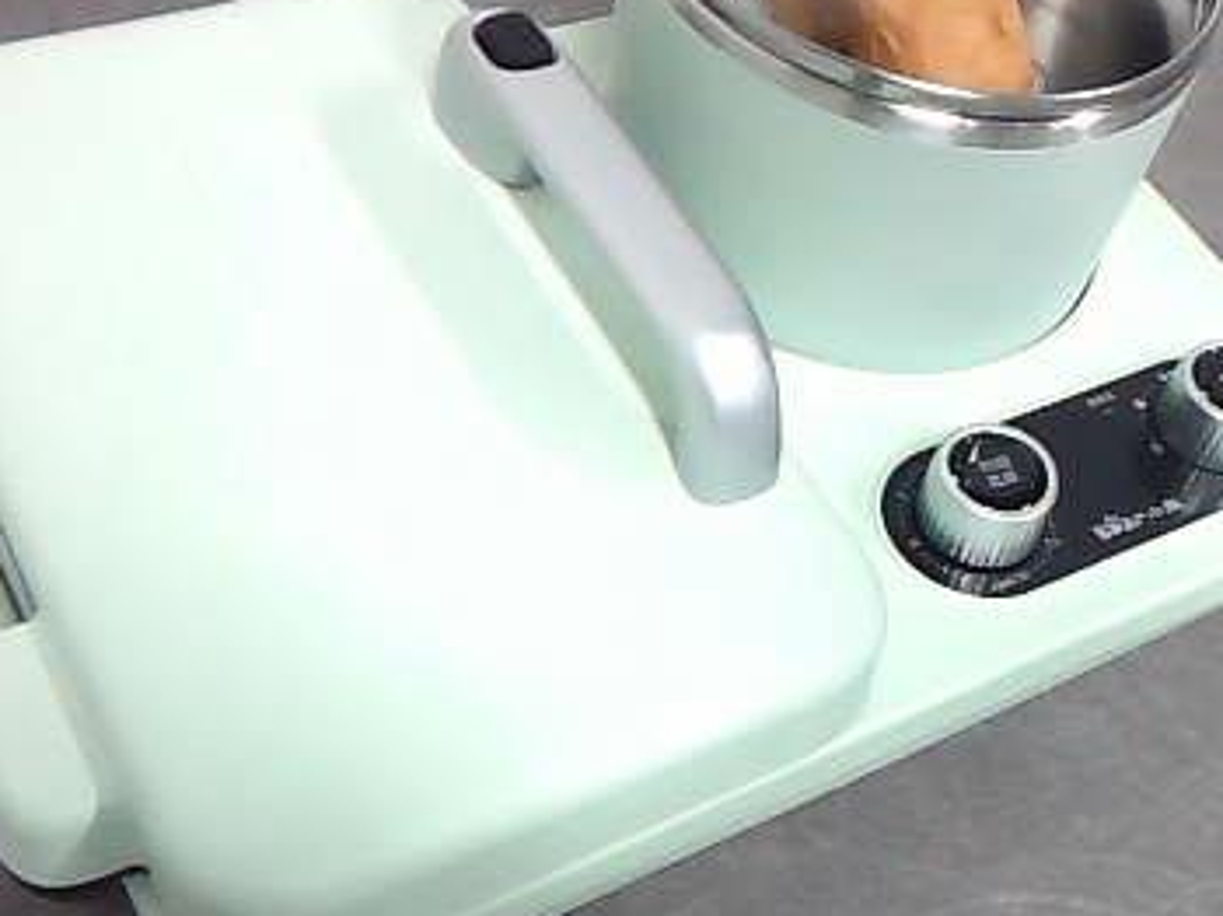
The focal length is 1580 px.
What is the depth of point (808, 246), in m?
0.404
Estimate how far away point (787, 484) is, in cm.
36.6
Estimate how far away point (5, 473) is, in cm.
33.5
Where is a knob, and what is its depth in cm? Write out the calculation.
Location: (990, 480)
Edge pixels: (964, 564), (1009, 428)
Size in pixels = √((1009 − 964)² + (564 − 428)²) = 143 px
Physical size ≈ 3.8 cm
Distance = focal length × physical size / size in pixels = 1580 × 3.8 / 143 = 42.0 cm
